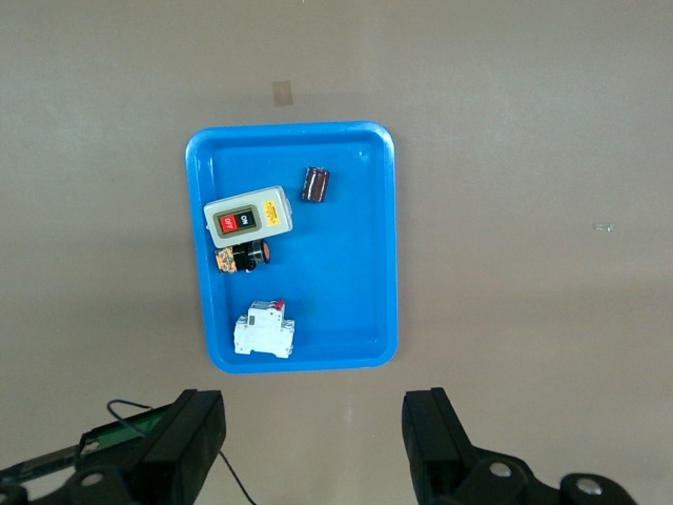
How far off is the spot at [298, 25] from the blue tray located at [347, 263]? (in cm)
31.2 cm
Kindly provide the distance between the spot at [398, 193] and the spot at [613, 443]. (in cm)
53.3 cm
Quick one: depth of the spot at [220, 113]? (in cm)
52.6 cm
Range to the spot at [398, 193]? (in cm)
55.3 cm
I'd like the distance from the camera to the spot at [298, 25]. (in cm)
50.6 cm
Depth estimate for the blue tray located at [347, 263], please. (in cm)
57.2 cm
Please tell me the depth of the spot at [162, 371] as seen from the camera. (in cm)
60.0 cm
